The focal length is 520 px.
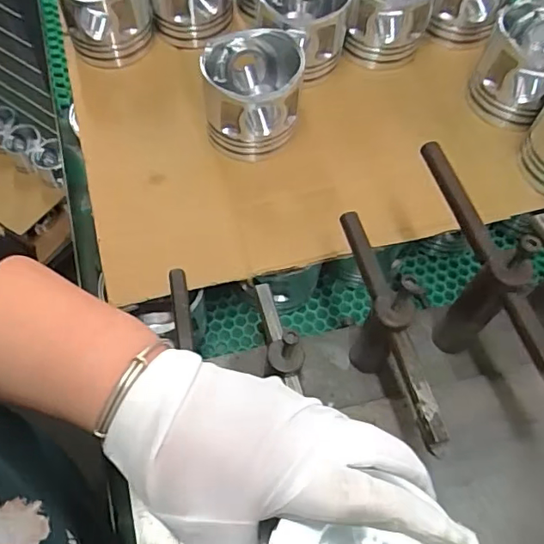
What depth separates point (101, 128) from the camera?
51.5 cm

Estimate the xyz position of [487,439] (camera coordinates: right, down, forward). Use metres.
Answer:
(0.132, 0.104, 0.331)

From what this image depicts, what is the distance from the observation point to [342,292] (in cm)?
51.6

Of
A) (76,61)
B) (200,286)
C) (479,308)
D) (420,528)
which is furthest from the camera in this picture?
(76,61)

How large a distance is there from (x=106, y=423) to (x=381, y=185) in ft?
1.077

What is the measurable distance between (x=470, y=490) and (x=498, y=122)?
352 mm

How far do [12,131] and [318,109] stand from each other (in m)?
0.969

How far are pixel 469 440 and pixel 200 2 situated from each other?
0.458 meters

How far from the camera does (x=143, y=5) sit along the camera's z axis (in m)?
0.522

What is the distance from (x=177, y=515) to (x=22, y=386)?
92mm

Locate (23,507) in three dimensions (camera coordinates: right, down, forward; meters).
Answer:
(-0.106, 0.101, 0.210)

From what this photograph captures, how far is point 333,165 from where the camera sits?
1.583 feet

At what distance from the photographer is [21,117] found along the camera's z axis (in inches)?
47.74

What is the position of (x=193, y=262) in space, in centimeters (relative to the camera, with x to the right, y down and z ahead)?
(-6.5, -0.8, 42.9)

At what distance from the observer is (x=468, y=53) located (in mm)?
566

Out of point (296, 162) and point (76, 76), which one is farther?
point (76, 76)

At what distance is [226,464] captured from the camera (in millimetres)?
221

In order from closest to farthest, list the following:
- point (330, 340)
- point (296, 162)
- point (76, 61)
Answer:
point (330, 340)
point (296, 162)
point (76, 61)

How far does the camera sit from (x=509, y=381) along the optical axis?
356 millimetres

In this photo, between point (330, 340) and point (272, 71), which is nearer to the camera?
point (330, 340)

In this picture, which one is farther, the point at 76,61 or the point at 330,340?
the point at 76,61

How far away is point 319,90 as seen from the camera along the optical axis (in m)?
0.535

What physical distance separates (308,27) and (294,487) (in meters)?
0.406
